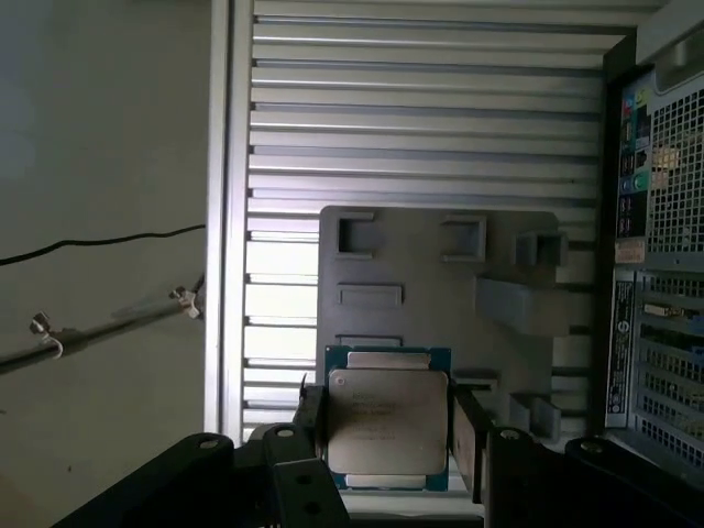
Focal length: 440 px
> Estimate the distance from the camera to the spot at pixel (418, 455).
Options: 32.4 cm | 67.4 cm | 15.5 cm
15.5 cm
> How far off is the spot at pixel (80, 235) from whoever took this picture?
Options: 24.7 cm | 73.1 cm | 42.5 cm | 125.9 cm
125.9 cm
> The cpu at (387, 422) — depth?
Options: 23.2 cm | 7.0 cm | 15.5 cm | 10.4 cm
15.5 cm
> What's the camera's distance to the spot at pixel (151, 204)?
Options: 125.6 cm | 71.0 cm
125.6 cm
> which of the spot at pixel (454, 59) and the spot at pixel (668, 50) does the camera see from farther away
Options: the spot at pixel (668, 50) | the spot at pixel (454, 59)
the spot at pixel (454, 59)
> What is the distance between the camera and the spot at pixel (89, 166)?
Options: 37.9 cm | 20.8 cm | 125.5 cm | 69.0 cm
125.5 cm
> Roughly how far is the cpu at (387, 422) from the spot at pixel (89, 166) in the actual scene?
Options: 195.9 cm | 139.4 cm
139.4 cm
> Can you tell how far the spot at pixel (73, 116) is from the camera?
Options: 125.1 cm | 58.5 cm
125.1 cm
